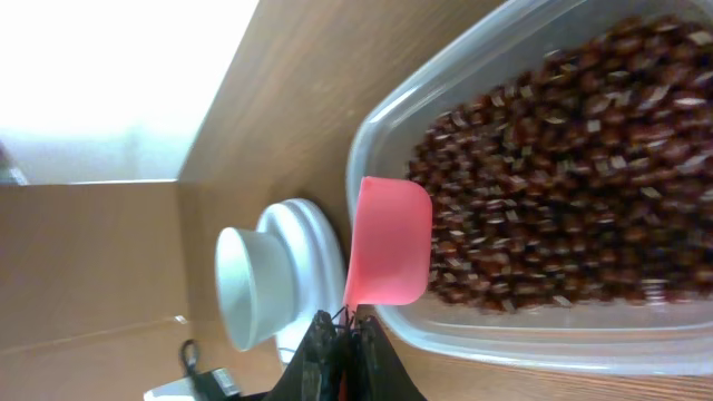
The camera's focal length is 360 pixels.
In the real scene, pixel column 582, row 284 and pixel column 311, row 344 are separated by 10 centimetres, point to point.
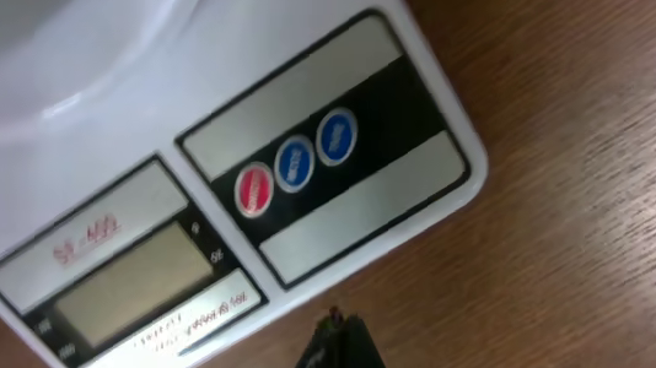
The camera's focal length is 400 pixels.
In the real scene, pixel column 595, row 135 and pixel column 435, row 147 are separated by 6 centimetres, point to point.
